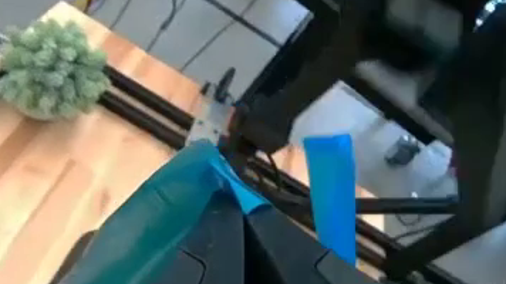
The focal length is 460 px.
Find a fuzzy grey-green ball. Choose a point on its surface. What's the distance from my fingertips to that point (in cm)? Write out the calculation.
Where the fingertips would meet: at (242, 214), depth ≈ 11.0 cm
Fuzzy grey-green ball: at (47, 66), depth ≈ 59.2 cm
Ahead = object depth − fingertip depth = 59.2 − 11.0 = 48.2 cm
Right of the fingertips ≈ -20.6 cm
Down from the fingertips ≈ -10.6 cm
Total distance = √(ahead² + right² + down²) = √(48.2² + (-20.6)² + (-10.6)²) = 53.5 cm
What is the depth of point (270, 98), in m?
0.681
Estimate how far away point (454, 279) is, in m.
0.877
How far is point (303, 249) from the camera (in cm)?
7.4
